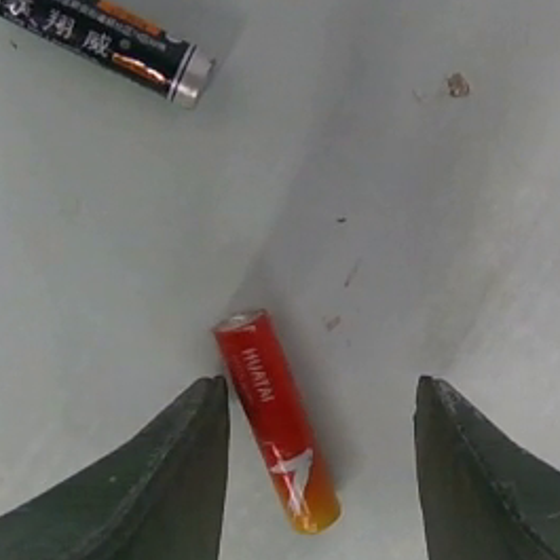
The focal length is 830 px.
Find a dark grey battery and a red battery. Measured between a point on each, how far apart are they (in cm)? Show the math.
Dark grey battery: pixel (79, 22), depth: about 12.6 cm
Red battery: pixel (254, 356), depth: about 14.5 cm
Gap in the image plane: about 5.8 cm
Depth gap = 14.5 - 12.6 = 1.9 cm
Straight-line distance = sqrt(gap in the image plane^2 + depth gap^2) = sqrt(5.8^2 + 1.9^2) = 6.1 cm
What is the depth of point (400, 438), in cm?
15.9
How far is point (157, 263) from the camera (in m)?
0.146
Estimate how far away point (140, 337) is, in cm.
15.0
